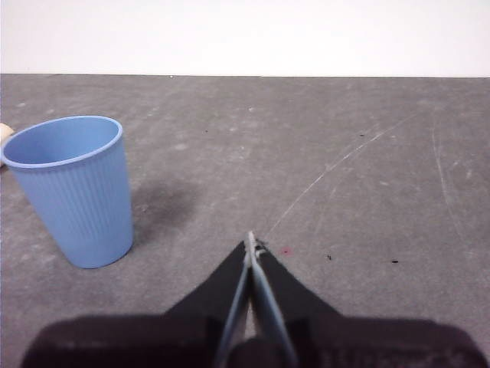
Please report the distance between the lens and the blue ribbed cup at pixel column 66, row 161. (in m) 0.228
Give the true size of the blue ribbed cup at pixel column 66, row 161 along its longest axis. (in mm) 122
